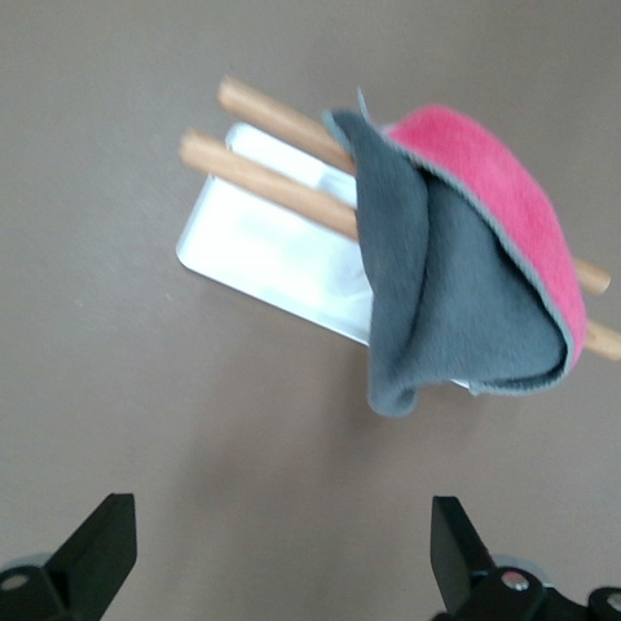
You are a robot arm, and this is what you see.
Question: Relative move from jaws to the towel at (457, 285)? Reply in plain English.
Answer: 6.7 centimeters to the right, 7.1 centimeters up and 4.7 centimeters forward to get there.

